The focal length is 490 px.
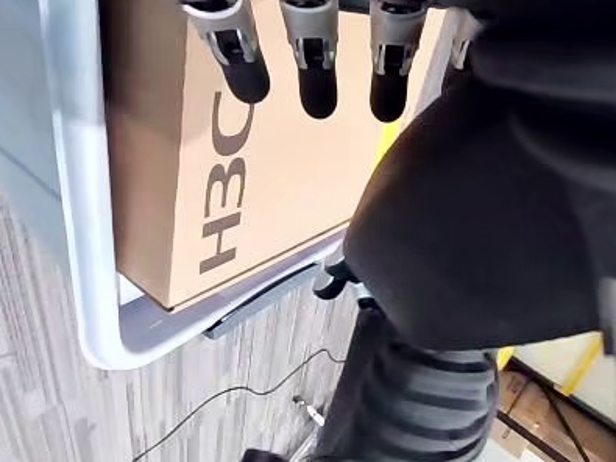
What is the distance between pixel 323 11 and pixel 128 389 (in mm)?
1304

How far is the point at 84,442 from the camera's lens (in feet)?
4.151

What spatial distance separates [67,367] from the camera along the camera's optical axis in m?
1.099

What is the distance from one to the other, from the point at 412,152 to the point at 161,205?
0.238m

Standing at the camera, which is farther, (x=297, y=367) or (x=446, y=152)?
(x=297, y=367)

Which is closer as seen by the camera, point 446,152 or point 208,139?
point 446,152

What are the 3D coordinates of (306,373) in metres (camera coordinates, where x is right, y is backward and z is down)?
(-0.004, -2.104, 0.606)

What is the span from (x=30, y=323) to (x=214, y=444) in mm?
1014

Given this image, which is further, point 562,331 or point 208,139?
point 208,139

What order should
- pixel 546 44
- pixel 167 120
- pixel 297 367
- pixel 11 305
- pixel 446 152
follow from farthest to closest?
pixel 297 367 > pixel 11 305 > pixel 167 120 > pixel 446 152 > pixel 546 44

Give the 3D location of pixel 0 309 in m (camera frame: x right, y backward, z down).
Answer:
(-0.531, -0.921, 0.136)

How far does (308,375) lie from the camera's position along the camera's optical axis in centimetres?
213.1

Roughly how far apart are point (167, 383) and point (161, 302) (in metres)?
1.081

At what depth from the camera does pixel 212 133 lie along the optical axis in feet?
1.126

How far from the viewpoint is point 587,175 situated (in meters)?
0.105

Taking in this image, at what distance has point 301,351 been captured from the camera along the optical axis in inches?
77.30

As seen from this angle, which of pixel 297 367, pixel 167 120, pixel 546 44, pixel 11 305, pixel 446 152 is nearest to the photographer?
pixel 546 44

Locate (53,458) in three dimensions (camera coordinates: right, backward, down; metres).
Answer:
(-0.580, -1.214, 0.522)

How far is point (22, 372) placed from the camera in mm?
1022

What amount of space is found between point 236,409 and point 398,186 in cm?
175.5

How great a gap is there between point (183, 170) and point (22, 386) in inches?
35.92

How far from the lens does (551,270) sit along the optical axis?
5.86 inches

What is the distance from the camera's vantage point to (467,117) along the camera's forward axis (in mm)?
154
